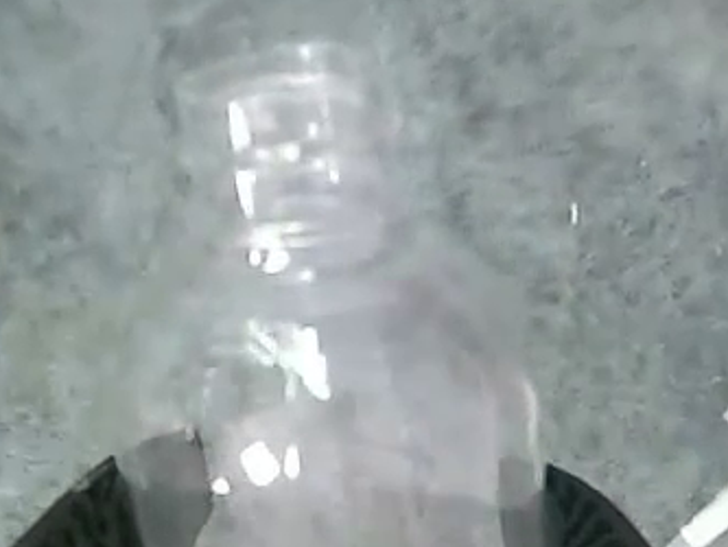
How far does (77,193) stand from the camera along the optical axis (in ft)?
0.486

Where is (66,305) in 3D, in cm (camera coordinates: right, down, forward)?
(-4.6, 0.5, 15.3)

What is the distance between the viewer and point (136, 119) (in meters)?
0.145

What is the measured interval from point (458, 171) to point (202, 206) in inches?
1.53

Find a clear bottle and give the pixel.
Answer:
(324,445)

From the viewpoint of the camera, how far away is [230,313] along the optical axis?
150 mm

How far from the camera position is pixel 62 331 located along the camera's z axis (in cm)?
15.4

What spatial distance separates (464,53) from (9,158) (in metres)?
0.068

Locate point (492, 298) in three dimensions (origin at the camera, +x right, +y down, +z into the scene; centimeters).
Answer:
(2.0, 0.4, 15.3)

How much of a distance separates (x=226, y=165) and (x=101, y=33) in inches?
0.99

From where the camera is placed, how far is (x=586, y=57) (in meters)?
0.143

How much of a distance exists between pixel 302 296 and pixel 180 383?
27mm

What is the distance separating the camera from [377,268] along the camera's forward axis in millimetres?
148

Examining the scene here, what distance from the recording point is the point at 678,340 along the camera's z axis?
155 mm

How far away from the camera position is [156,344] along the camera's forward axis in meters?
0.154
